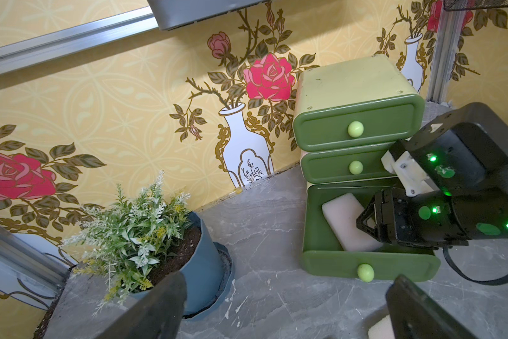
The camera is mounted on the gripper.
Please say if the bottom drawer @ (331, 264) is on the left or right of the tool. Easy: right.
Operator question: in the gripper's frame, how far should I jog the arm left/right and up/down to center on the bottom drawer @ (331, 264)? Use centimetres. You'd move 7.0cm right and 16.9cm down.
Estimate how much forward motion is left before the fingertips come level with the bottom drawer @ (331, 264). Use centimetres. 15.1cm along the approach axis.
